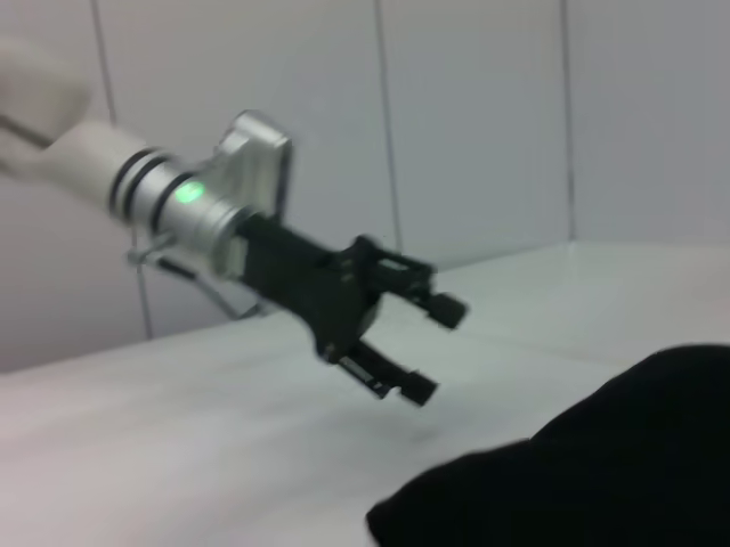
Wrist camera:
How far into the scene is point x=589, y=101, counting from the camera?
Close to 117.5 cm.

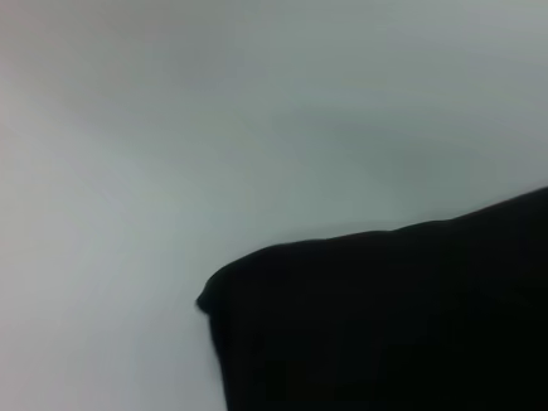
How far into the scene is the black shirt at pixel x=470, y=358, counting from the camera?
Close to 29.1 cm.

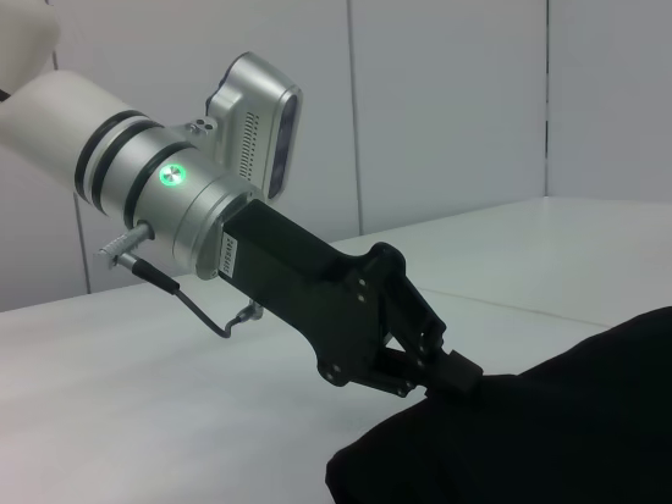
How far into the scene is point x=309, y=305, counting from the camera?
Close to 35.6 cm.

